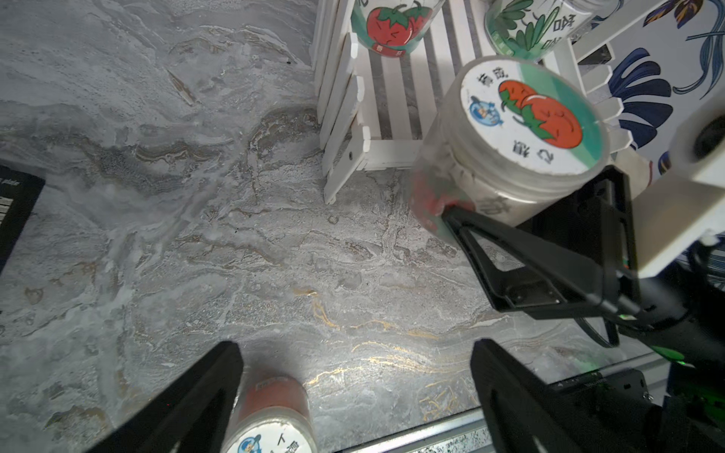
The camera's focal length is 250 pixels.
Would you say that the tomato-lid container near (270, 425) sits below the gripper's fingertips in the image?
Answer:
Yes.
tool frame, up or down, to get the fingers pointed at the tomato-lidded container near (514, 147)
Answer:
Move up.
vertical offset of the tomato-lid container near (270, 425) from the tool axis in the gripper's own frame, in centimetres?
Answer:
It's 14.6 centimetres down in the gripper's frame.
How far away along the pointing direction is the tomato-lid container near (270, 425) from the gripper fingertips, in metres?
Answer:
Around 0.047 metres to go.
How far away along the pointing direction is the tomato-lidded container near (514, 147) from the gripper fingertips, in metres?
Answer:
Around 0.071 metres to go.
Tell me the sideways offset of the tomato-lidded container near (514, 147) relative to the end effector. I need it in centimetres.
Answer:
Something like 8.3 centimetres right.
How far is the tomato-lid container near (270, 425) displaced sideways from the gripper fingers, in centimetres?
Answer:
6.9 centimetres left.
